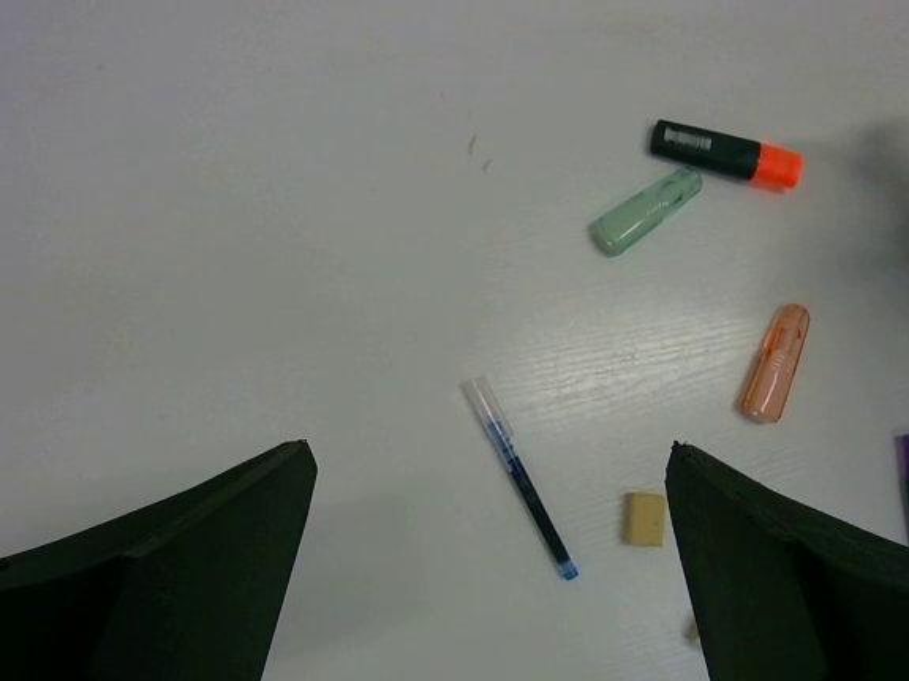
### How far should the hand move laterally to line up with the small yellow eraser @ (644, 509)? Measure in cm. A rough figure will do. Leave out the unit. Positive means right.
9

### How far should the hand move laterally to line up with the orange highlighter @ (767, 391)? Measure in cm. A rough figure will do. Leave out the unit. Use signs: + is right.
18

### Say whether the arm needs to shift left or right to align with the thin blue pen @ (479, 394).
left

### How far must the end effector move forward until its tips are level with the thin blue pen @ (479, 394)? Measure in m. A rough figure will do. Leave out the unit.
0.17

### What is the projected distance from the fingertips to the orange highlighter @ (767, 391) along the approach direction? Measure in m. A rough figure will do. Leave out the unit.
0.18

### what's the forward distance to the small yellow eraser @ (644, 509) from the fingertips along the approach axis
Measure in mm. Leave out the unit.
109

